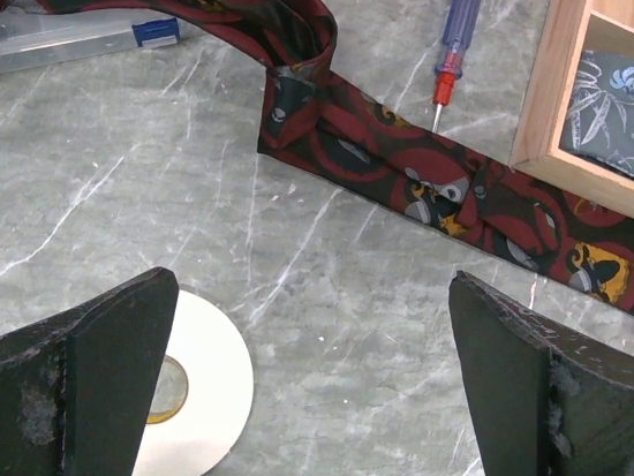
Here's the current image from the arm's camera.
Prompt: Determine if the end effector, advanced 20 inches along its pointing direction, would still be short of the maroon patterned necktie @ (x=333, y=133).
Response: No

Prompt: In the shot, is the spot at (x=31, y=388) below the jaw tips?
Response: Yes

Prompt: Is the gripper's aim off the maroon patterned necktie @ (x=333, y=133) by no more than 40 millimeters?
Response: No

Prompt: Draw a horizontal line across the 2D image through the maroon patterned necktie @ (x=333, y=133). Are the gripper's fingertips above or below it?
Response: Below

